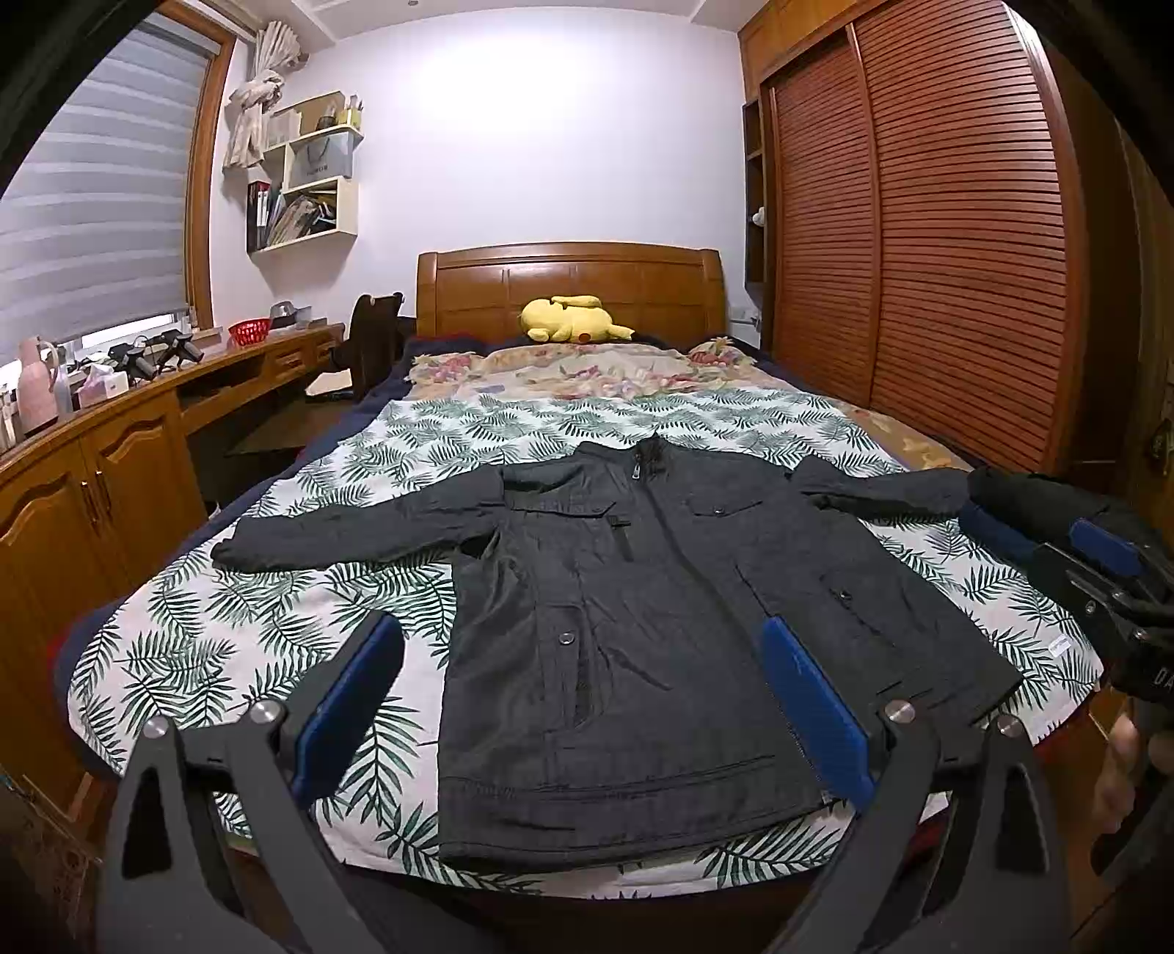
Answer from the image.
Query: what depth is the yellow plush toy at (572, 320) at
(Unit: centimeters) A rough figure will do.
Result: 178 cm
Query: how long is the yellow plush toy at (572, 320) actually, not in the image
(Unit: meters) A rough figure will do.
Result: 0.39 m
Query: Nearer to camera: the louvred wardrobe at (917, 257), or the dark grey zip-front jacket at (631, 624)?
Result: the dark grey zip-front jacket
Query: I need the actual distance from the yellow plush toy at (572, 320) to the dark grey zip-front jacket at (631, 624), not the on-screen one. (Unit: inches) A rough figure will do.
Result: 64 in
